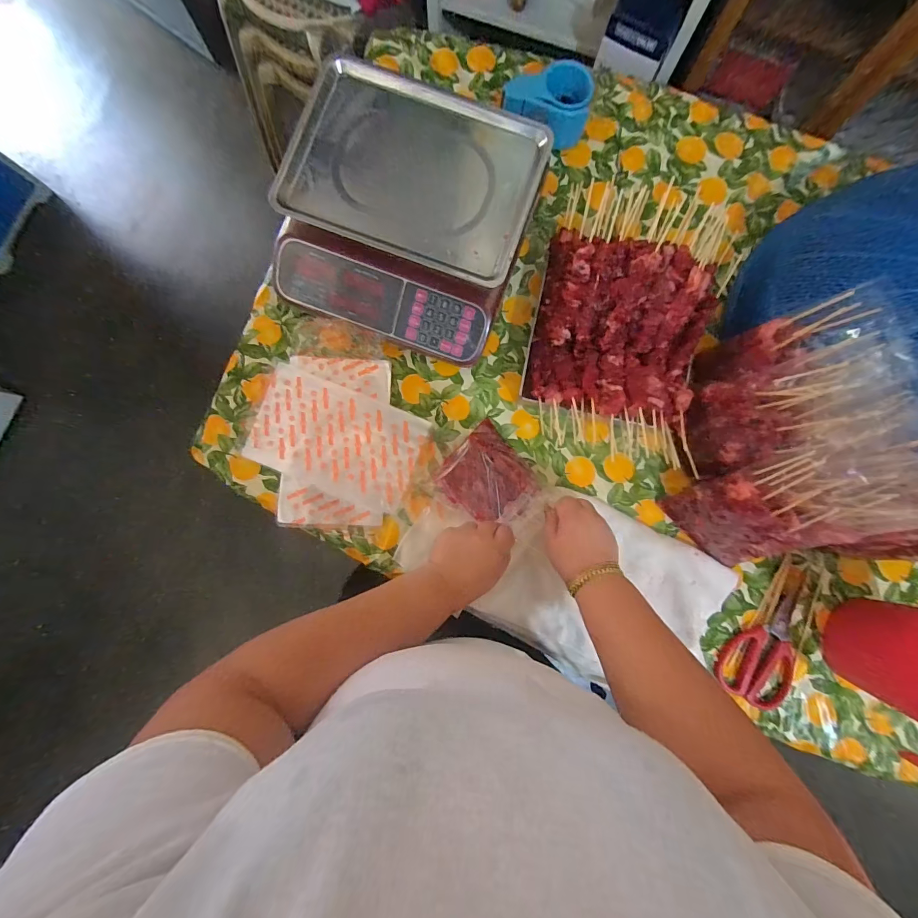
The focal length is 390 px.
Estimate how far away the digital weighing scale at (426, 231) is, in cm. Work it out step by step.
Endpoints: (442, 90), (356, 324)
True size ≈ 36.0 cm
Size in the image = √((442 - 356)² + (324 - 90)²) = 249 px
Depth = focal length × true size / size in the image = 390 × 36.0 / 249 = 56.4 cm
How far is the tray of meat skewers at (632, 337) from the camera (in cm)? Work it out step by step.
Endpoints: (669, 184), (611, 447)
True size ≈ 38.0 cm
Size in the image = √((669 - 611)² + (447 - 184)²) = 269 px
Depth = focal length × true size / size in the image = 390 × 38.0 / 269 = 55.1 cm
